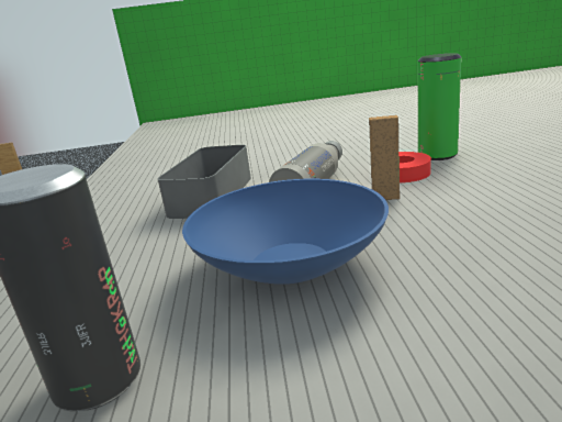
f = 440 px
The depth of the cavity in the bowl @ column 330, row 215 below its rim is 5 centimeters.
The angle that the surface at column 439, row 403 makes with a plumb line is 90°.
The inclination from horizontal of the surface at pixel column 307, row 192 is 54°.
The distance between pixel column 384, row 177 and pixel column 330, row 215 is 10 centimeters.
